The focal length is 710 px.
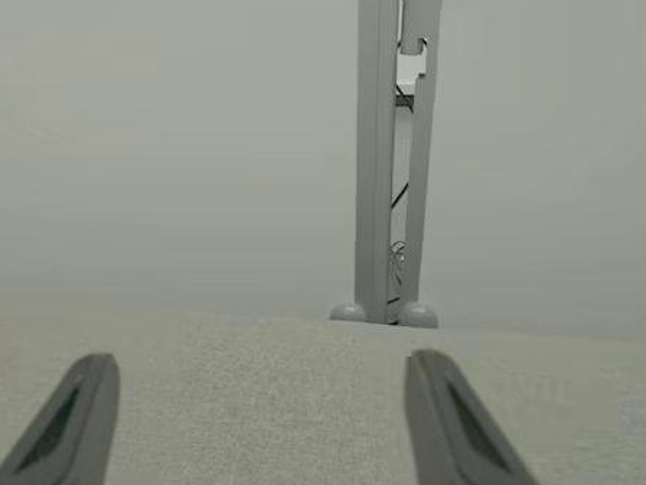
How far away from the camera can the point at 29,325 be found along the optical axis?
1.440 ft

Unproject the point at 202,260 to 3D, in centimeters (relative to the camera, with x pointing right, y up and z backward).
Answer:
(-13.1, -2.0, -76.4)

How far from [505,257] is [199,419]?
46.3cm

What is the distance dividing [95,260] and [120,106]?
17.8 centimetres

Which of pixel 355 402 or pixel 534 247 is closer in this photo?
pixel 355 402

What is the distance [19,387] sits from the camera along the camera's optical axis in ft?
1.180

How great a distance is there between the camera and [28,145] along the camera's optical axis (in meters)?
0.741

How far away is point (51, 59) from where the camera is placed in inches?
27.78

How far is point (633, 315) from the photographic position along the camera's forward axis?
2.369 ft

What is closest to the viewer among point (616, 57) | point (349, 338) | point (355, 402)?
point (355, 402)

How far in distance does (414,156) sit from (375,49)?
0.346 feet

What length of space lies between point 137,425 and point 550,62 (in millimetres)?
493

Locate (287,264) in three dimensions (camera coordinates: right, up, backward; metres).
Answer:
(-0.039, -0.025, -0.752)

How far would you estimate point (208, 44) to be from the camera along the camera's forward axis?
68.1 centimetres

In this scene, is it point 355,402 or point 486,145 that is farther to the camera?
point 486,145

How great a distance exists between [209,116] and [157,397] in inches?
16.09

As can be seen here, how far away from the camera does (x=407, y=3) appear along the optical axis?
25.78 inches

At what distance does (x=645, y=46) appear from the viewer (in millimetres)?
635

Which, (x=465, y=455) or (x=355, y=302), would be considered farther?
(x=355, y=302)

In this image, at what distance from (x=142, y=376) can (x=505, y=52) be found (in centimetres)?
44.8

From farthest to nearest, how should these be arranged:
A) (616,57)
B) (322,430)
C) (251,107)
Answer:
(251,107) > (616,57) > (322,430)

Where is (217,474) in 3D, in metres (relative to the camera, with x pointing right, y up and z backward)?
(-0.045, -0.099, -0.294)

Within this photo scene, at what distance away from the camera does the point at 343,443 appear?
0.317m
